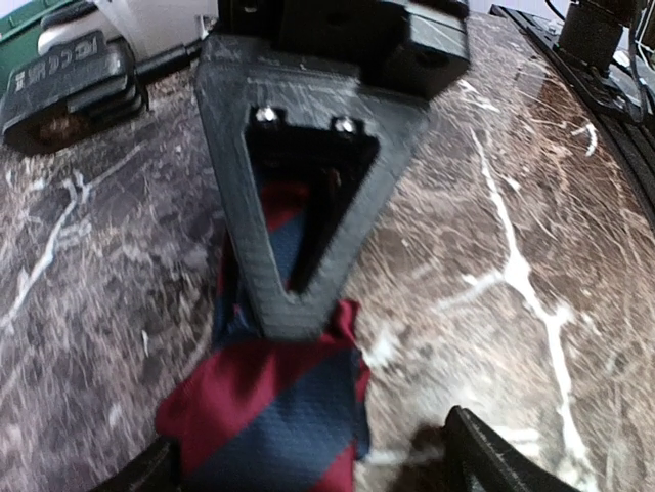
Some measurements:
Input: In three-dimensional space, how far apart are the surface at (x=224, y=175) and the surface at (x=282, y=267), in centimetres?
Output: 3cm or so.
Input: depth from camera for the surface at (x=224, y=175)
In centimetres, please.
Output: Roughly 8cm.
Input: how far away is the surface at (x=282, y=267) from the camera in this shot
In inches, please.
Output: 4in.
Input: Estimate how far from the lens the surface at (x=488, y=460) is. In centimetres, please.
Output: It's about 6cm away.
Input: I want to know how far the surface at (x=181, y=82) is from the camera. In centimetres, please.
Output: Roughly 23cm from the viewpoint.
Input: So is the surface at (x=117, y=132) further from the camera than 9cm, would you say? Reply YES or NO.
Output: YES
